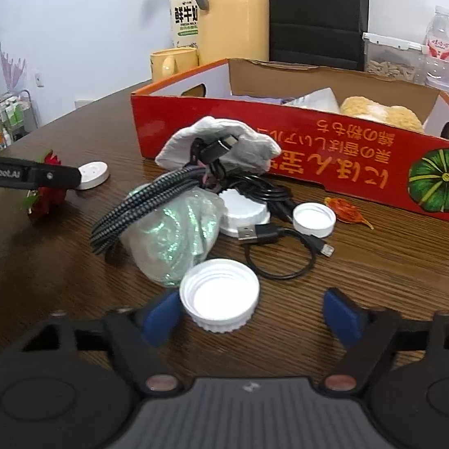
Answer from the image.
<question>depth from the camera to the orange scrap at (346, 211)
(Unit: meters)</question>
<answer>It's about 0.217 meters away.</answer>
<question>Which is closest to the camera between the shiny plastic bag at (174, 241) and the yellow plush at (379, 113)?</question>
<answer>The shiny plastic bag is closer.</answer>
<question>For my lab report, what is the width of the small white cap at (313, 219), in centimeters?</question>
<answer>Just about 3.1 centimeters.</answer>
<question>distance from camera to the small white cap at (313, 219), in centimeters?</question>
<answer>I'd say 21.2 centimeters.</answer>
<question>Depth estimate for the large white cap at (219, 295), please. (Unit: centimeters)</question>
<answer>I'd say 15.3 centimeters.</answer>
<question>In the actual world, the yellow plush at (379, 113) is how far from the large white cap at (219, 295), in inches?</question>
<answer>They're about 9.1 inches apart.</answer>
